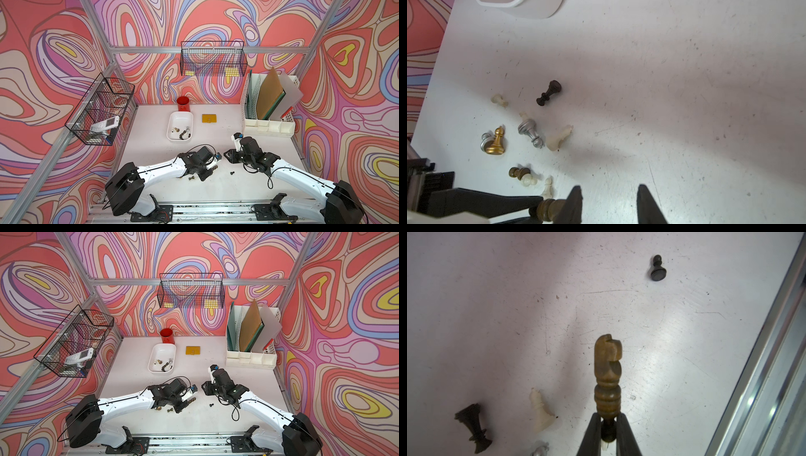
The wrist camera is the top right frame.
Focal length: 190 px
- Is the gap between the fingertips and the gold pawn at x=496, y=142 smaller than 600 millimetres? True or false?
= true
